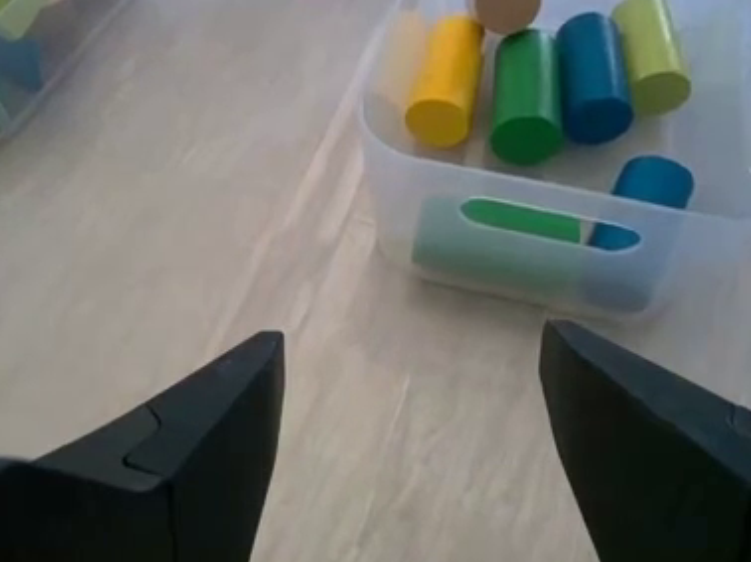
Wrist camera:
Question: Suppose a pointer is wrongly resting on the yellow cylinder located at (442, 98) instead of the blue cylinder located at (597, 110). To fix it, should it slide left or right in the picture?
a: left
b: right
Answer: b: right

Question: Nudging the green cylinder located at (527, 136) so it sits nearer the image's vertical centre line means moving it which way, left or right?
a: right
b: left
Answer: b: left

